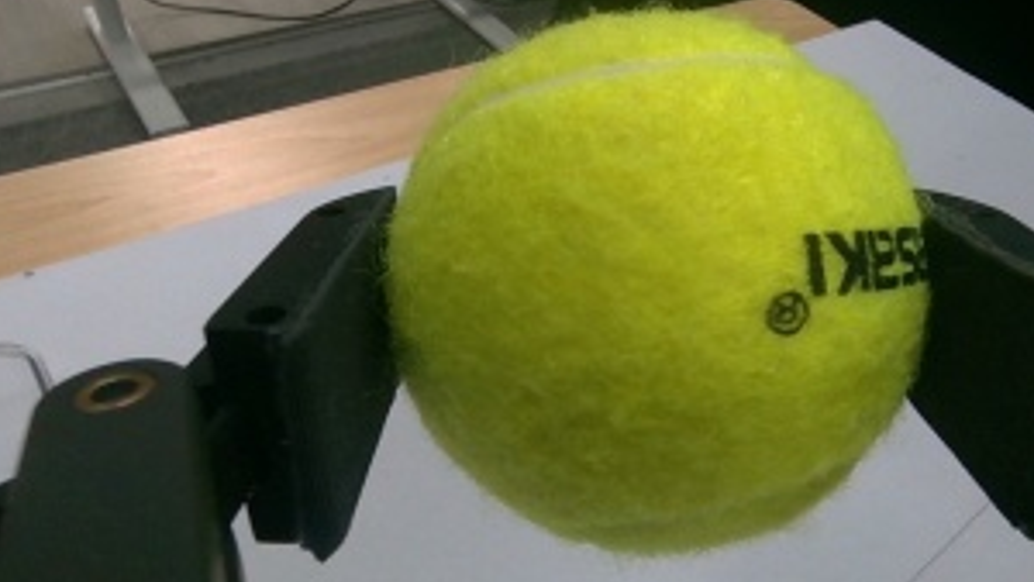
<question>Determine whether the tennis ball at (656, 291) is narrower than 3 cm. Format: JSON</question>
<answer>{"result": false}</answer>
